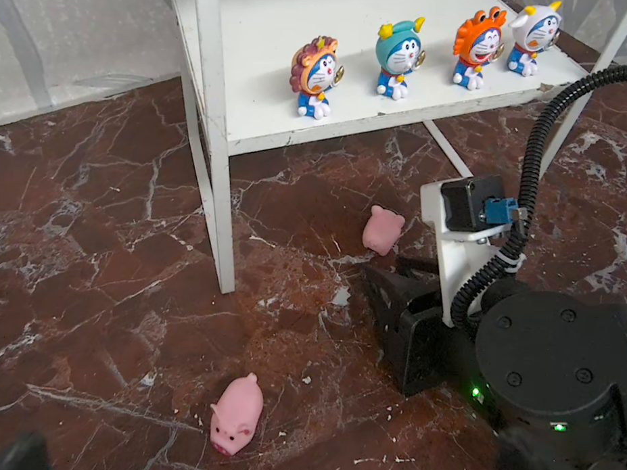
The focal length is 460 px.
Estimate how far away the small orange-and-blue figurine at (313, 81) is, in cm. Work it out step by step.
Physical size ≈ 4.8 cm
Opposite edges: (306, 114), (325, 36)
Size in the image = √((325 − 306)² + (114 − 36)²) = 80 px
Depth = focal length × physical size / size in the image = 460 × 4.8 / 80 = 27.6 cm
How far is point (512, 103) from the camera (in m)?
0.334
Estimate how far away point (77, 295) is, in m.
0.402
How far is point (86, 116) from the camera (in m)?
0.559
